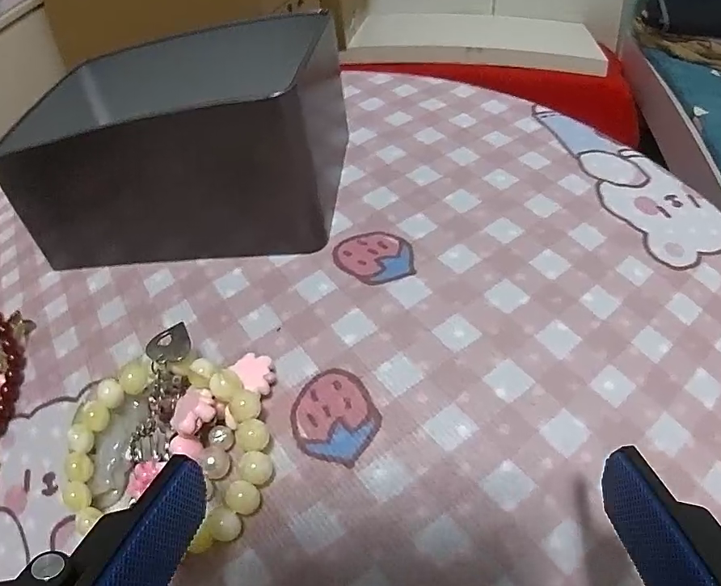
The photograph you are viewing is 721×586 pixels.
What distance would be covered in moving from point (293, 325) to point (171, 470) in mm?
82

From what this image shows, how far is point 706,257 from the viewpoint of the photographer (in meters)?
0.173

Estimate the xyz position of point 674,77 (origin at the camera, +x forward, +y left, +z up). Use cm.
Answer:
(90.7, -70.7, 51.4)

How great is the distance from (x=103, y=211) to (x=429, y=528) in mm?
169

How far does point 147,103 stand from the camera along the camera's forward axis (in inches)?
9.70

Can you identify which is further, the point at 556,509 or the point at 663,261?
the point at 663,261

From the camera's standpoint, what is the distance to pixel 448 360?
0.157 meters

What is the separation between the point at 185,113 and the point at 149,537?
0.127 m

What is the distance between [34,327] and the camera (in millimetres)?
191

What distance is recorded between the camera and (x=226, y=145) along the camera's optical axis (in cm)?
16.0

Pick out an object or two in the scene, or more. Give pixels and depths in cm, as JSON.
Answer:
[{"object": "dark grey open box", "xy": [174, 166], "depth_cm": 16.7}]

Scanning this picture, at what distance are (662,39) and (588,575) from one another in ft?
4.337

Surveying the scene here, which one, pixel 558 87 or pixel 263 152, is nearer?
pixel 263 152

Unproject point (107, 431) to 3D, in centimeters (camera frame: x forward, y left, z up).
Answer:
(14.1, 8.2, -4.3)

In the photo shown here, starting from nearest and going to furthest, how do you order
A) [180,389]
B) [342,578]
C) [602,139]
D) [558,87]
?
[342,578], [180,389], [602,139], [558,87]

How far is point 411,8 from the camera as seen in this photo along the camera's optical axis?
1.316 metres

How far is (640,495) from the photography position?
82 mm

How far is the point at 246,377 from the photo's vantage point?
0.500 ft
